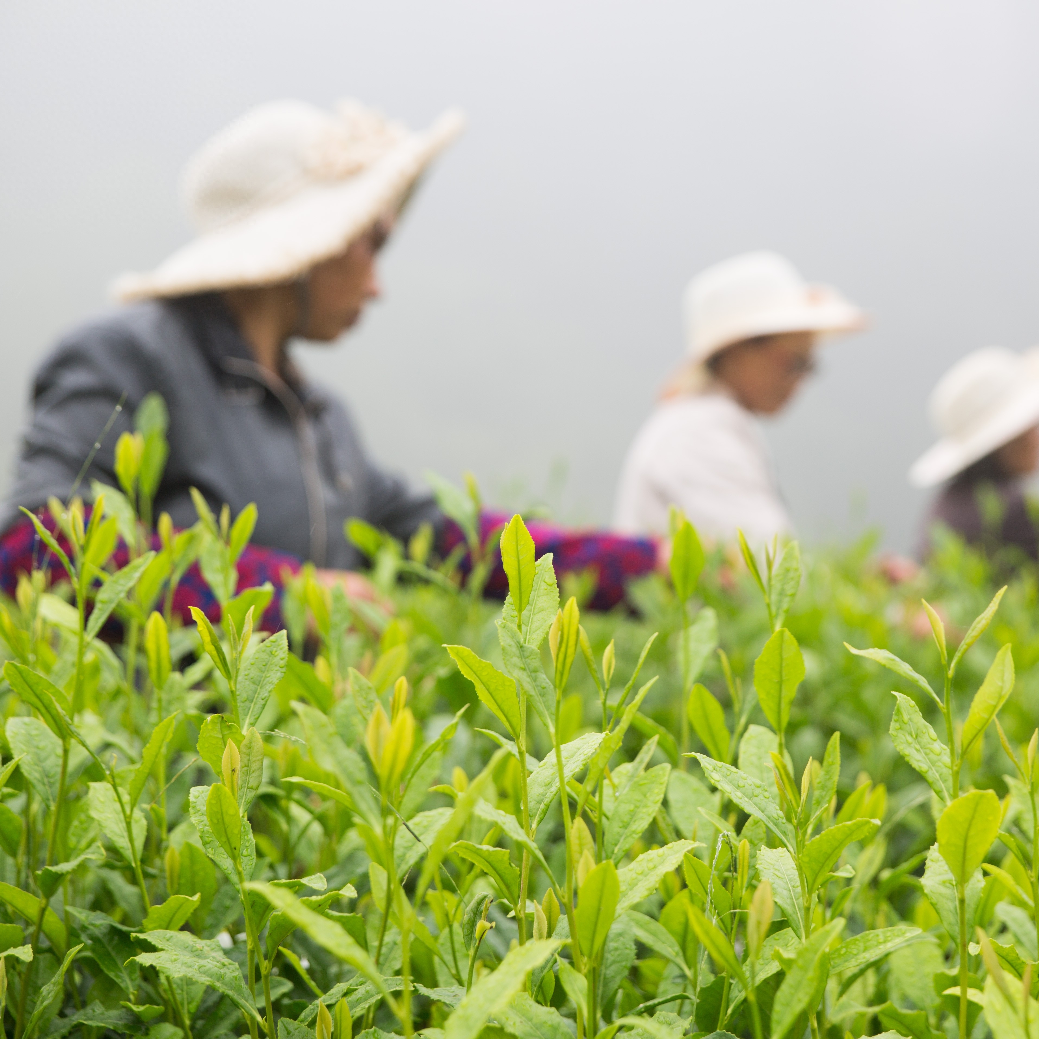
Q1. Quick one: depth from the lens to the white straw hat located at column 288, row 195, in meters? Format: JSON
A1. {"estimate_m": 1.47}

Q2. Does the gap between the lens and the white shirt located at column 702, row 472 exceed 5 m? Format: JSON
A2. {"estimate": false}

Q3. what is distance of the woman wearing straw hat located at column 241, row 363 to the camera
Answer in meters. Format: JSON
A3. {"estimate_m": 1.33}

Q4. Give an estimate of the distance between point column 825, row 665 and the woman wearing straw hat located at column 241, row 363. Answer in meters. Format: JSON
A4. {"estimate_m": 0.70}

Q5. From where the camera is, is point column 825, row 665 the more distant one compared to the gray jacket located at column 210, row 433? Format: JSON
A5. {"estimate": false}

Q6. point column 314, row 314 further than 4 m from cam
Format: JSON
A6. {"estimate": false}

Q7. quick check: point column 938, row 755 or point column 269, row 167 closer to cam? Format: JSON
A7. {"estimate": "point column 938, row 755"}

